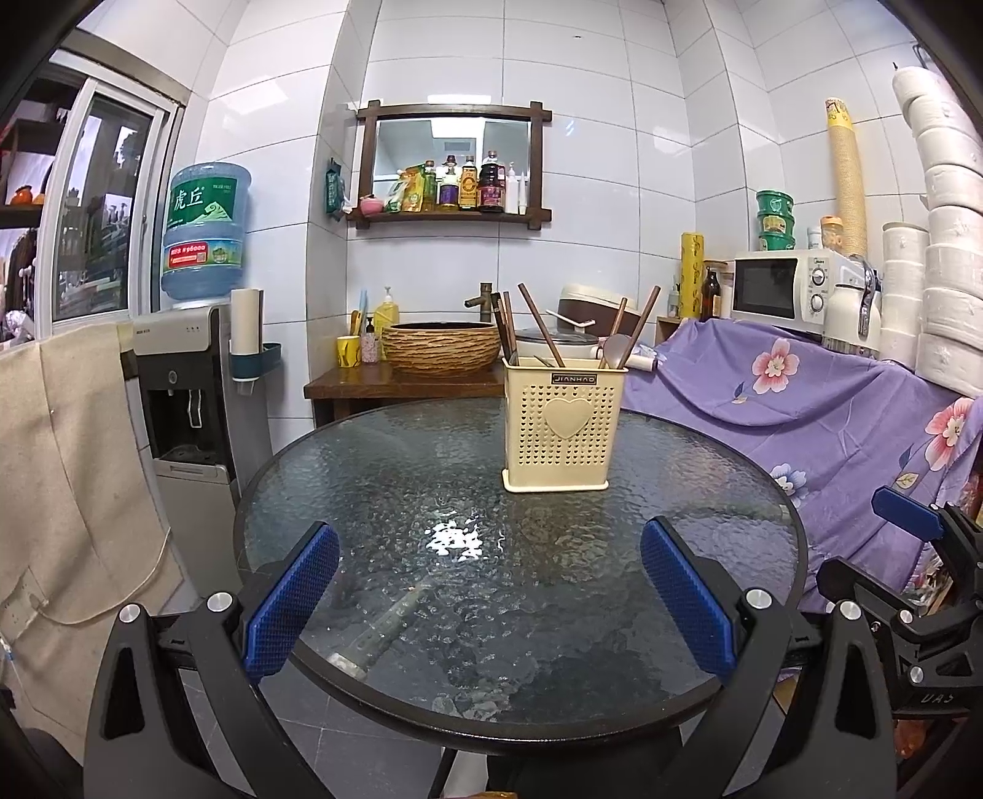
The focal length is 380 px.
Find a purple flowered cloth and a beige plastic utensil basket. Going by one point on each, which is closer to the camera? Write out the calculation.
Purple flowered cloth: at (793, 414), depth: about 67.6 cm
Beige plastic utensil basket: at (561, 414), depth: about 43.0 cm
Comparison: 43.0 < 67.6
Closer to the camera: beige plastic utensil basket
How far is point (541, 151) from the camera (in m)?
1.227
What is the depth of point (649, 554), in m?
0.106
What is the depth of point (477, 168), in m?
1.204
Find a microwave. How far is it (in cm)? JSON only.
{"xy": [779, 287], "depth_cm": 85.5}
